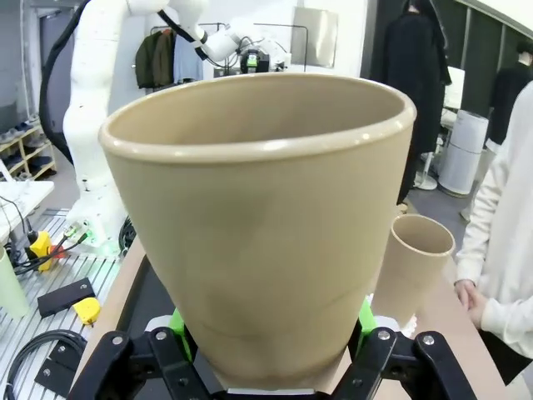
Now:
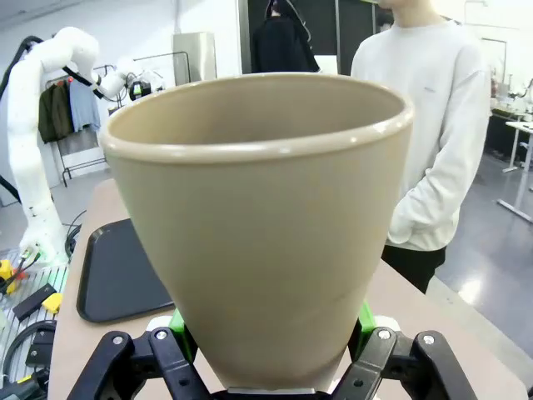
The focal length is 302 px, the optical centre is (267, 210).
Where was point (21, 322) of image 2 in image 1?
[43, 318]
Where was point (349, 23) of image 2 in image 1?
[477, 38]
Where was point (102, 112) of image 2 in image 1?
[207, 73]
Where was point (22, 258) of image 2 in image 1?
[64, 236]
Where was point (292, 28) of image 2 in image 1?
[430, 31]
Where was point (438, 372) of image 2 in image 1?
on the gripper
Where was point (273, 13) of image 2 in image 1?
[411, 8]
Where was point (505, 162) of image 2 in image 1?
out of view
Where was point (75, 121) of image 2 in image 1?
[176, 72]
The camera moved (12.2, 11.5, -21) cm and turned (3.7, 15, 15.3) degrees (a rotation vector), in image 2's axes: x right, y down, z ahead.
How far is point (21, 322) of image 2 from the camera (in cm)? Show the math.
Match in image 1: (43, 318)
Lens distortion: too large to triangulate
Estimated depth ≈ 56.7 cm
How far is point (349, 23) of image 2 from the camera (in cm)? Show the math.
Match in image 1: (477, 38)
Lens distortion: too large to triangulate
Estimated depth ≈ 438.5 cm
